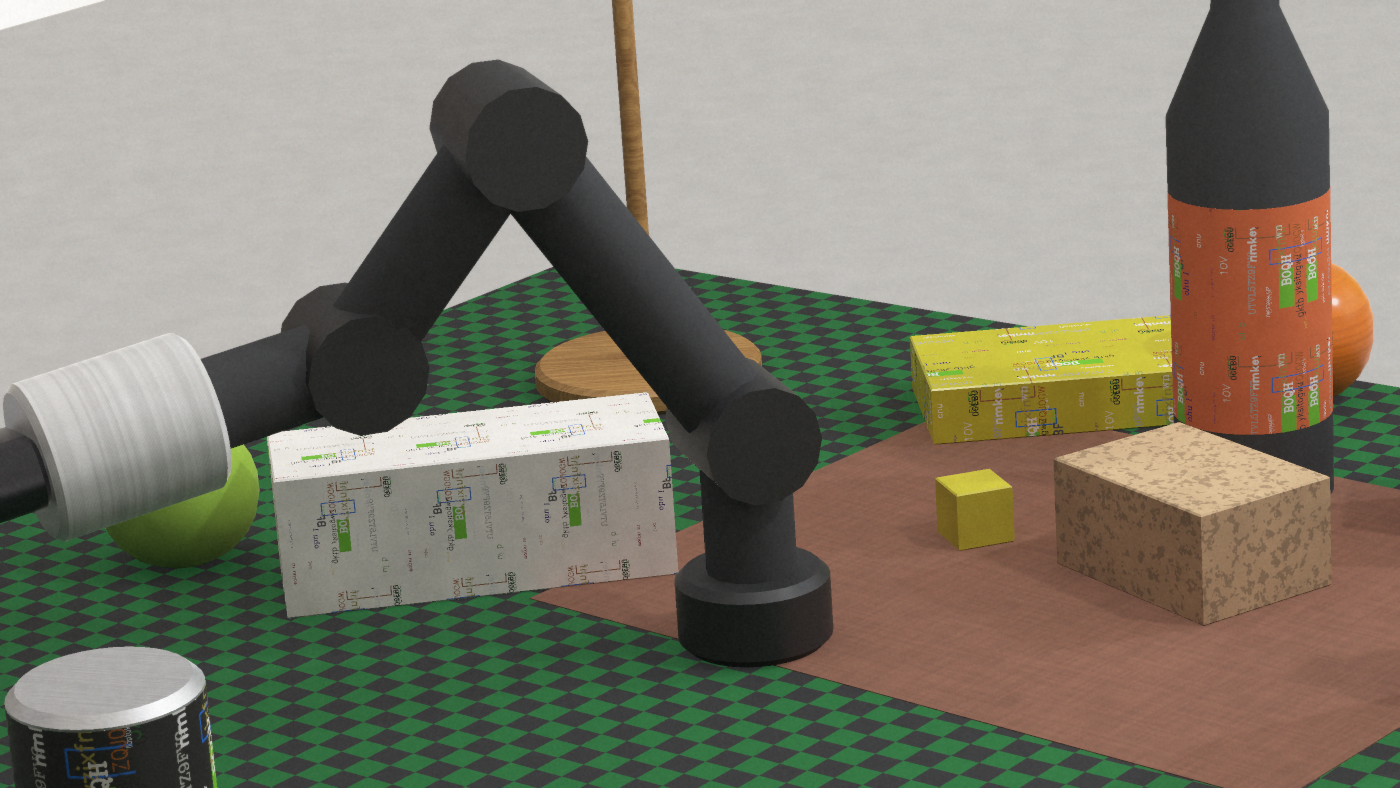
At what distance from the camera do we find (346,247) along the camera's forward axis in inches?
216.40

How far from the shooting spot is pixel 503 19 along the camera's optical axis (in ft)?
22.489

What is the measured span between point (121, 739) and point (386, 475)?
386 millimetres

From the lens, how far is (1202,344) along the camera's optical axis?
1821 millimetres

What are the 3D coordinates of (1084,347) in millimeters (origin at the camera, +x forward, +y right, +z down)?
(2002, 199, -24)

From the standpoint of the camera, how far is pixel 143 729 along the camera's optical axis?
1.405 m

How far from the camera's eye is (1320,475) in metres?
1.729

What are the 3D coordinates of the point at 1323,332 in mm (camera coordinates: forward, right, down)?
(1825, 294, -29)

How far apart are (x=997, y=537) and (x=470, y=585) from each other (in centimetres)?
24.8

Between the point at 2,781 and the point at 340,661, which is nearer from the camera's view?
the point at 2,781

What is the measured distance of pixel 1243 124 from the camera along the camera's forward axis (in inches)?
70.06

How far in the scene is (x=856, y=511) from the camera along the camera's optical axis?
1876mm

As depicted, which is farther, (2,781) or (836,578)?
(836,578)

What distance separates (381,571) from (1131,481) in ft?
1.138

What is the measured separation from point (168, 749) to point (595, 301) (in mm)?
320

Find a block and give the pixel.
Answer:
(974, 509)

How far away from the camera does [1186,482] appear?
1731 millimetres
